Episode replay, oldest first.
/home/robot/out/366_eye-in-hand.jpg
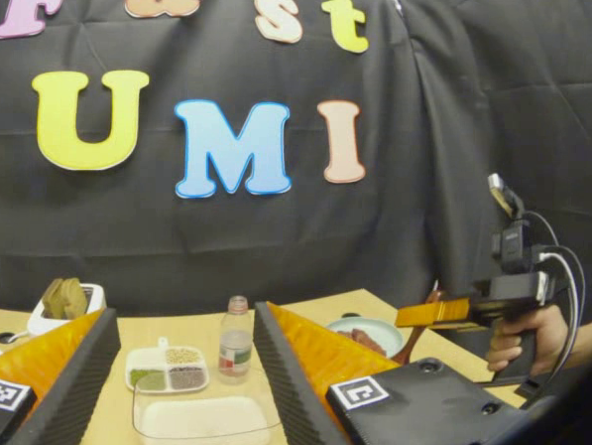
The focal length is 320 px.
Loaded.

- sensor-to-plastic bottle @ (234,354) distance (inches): 21.6
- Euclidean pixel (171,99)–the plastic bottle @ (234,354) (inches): 31.1
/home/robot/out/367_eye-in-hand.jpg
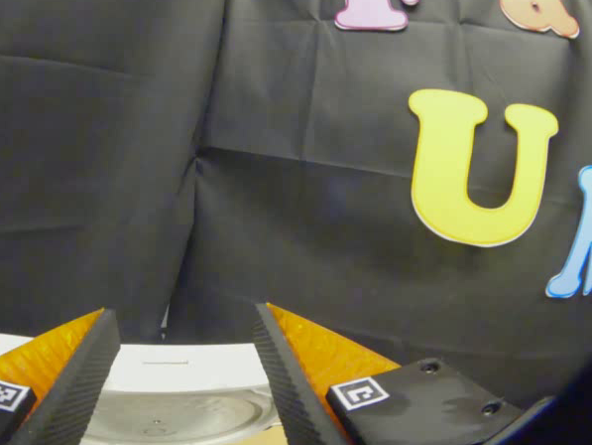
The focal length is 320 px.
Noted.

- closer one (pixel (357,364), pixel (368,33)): pixel (357,364)
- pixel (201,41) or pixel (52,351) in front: pixel (52,351)
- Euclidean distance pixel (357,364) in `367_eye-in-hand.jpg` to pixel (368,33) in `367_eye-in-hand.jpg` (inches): 30.4
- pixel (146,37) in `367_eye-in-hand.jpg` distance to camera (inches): 21.5
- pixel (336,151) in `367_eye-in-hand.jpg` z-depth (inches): 27.5
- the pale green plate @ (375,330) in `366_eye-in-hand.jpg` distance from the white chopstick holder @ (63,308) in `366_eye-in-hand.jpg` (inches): 29.9
